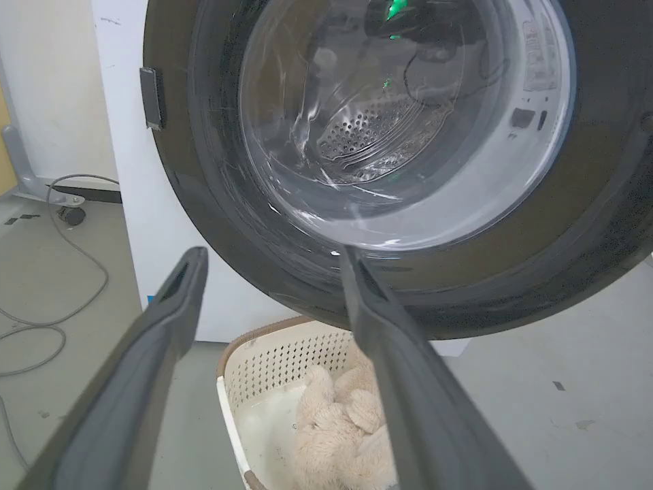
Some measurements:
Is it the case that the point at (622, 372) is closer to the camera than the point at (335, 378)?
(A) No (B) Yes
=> A
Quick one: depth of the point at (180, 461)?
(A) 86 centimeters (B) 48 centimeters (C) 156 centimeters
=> B
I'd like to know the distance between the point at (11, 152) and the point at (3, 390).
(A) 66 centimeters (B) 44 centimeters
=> A
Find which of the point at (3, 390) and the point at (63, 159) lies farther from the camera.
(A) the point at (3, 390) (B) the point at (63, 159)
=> B
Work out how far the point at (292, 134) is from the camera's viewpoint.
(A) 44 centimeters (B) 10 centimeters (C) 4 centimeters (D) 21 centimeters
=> A
